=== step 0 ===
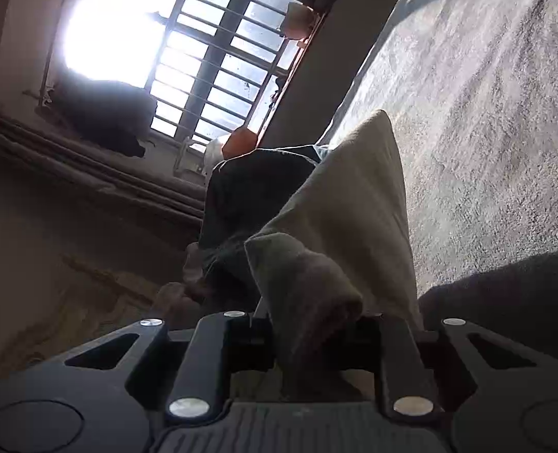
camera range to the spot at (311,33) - 68.0 inches.
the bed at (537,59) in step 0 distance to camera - 10.1 inches.
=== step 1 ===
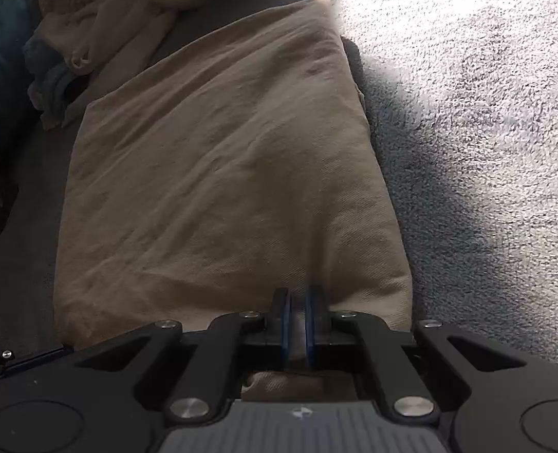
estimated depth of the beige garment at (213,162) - 8.0 inches.
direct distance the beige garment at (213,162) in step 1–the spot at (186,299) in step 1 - 2.9 inches.
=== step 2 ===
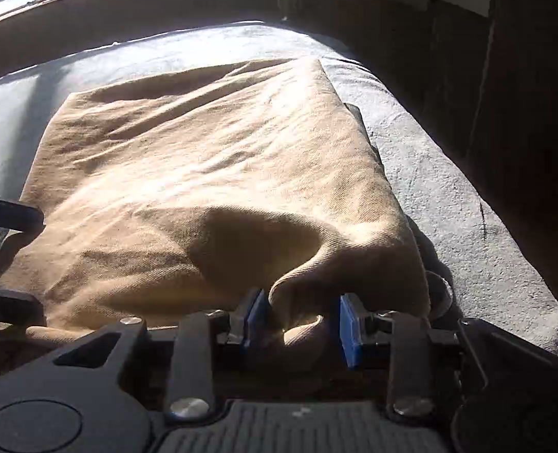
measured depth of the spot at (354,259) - 5.0 inches.
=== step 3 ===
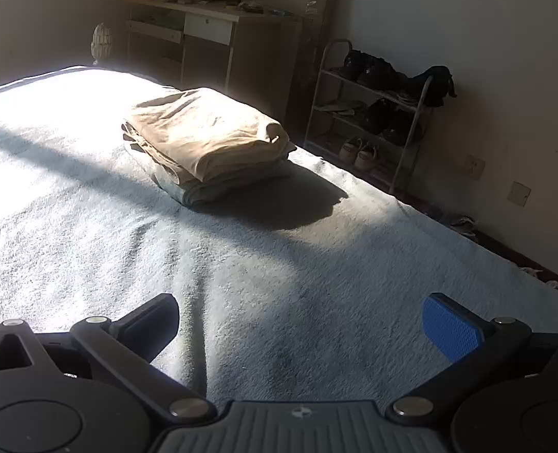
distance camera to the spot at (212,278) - 18.0 inches.
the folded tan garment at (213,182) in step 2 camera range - 6.8 inches.
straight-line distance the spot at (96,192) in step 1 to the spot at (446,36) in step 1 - 10.1 inches.
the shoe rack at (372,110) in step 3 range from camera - 54.1 inches.
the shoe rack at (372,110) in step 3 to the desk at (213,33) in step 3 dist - 27.0 inches.
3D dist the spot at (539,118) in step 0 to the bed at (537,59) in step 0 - 2.7 inches.
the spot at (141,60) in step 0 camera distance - 91.8 inches.
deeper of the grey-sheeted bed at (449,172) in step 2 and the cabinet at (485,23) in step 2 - The cabinet.
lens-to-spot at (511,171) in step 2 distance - 37.0 inches.
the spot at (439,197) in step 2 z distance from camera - 12.2 inches.
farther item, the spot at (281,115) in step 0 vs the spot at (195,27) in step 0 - The spot at (195,27) in step 0.
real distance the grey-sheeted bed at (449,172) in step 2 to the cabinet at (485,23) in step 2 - 25.2 inches.
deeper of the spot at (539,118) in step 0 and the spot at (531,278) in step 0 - The spot at (539,118) in step 0.
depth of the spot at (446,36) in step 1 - 7.7 inches.
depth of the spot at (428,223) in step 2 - 11.3 inches.
